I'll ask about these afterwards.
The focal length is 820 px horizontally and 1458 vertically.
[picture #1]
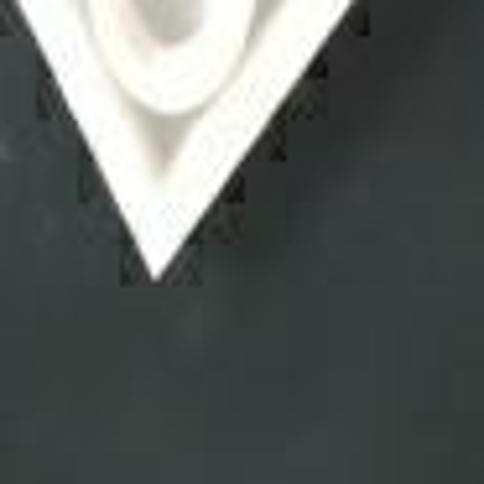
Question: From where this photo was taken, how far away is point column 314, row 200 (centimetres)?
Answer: Close to 19.1 cm.

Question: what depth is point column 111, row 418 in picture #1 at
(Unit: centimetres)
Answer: The camera is 19.5 cm from point column 111, row 418 in picture #1.

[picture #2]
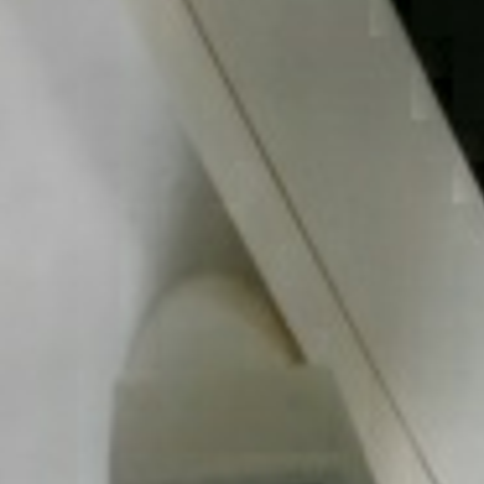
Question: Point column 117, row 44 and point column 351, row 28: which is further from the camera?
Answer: Point column 117, row 44.

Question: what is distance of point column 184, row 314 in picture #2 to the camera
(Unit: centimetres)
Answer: 13.6 cm from the camera.

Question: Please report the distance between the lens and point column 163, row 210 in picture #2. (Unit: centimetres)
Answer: Looks like 13.9 cm.

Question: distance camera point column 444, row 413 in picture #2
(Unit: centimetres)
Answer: I'd estimate 12.0 cm.

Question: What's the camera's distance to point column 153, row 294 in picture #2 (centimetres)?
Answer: 14.1 cm.

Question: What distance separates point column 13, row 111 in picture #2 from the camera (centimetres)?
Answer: Estimated at 13.5 cm.

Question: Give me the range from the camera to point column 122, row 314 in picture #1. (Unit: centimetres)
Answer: Estimated at 19.2 cm.

